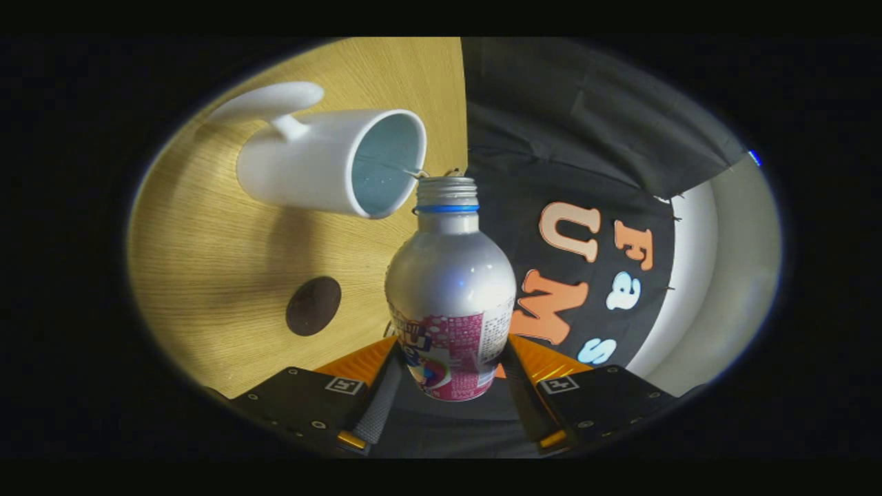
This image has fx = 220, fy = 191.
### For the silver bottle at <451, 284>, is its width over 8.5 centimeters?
no

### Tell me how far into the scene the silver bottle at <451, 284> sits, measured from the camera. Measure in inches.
3.4 inches

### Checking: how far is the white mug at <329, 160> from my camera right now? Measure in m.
0.067 meters

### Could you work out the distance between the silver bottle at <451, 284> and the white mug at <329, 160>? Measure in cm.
7.4 centimeters

